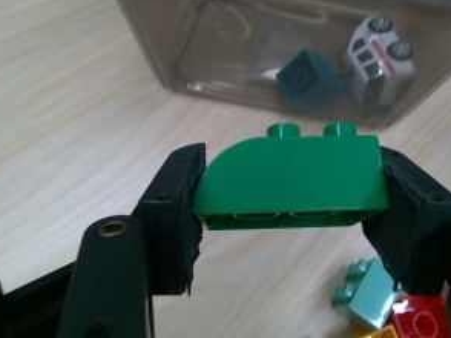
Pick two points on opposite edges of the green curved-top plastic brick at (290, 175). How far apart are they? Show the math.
Physical size ≈ 4.4 cm
Edge pixels: (200, 178), (384, 172)
Size in pixels = √((384 − 200)² + (178 − 172)²) = 184 px
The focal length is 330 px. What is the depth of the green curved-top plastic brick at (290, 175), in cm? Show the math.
Distance = focal length × physical size / size in pixels = 330 × 4.4 / 184 = 7.9 cm
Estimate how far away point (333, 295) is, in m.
0.195
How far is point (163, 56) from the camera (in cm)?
21.7
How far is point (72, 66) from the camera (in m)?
0.268
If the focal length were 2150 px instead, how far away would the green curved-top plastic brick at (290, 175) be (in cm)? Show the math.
Distance = focal length × physical size / size in pixels = 2150 × 4.4 / 184 = 51.4 cm
